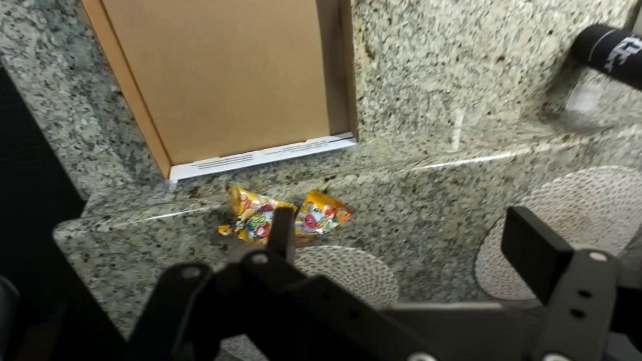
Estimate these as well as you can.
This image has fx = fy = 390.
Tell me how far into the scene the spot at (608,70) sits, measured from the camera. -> 618 millimetres
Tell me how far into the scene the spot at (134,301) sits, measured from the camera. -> 666 millimetres
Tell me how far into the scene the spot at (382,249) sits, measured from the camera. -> 712 millimetres
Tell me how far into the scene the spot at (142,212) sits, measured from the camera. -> 593 millimetres
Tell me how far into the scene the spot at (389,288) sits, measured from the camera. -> 787 millimetres
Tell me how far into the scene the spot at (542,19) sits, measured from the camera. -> 639 millimetres
